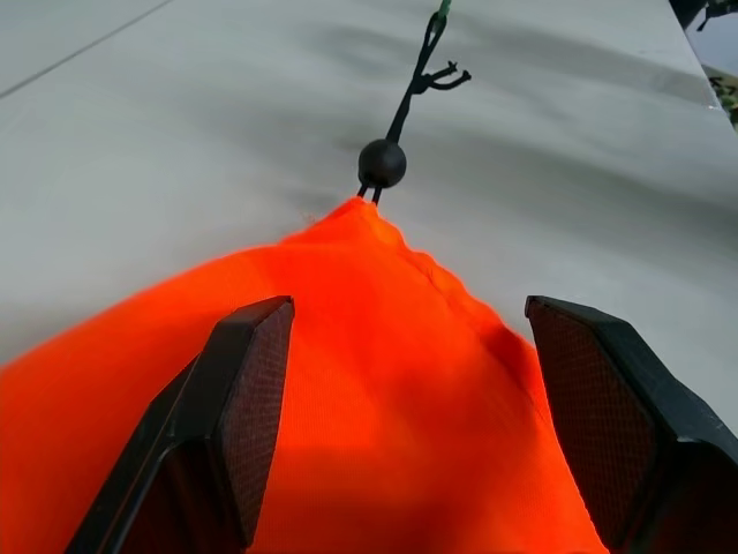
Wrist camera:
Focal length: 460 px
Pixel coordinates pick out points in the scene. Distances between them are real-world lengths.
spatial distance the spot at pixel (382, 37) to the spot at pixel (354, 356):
24 cm.
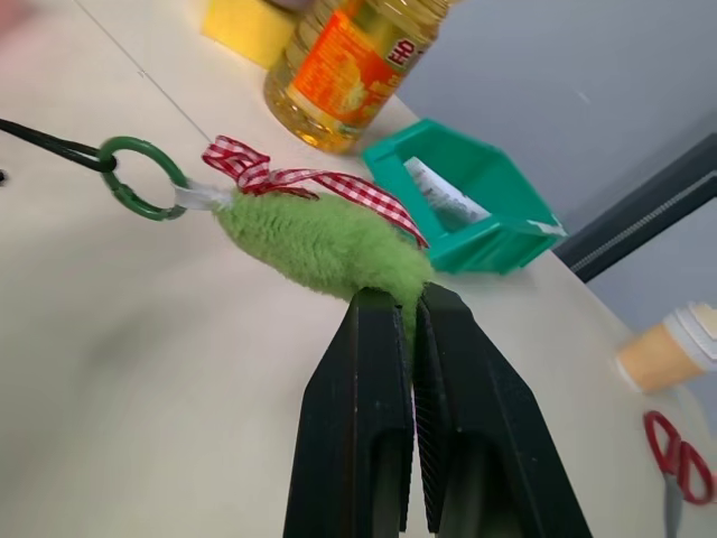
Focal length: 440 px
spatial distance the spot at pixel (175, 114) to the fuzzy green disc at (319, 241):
25 cm.
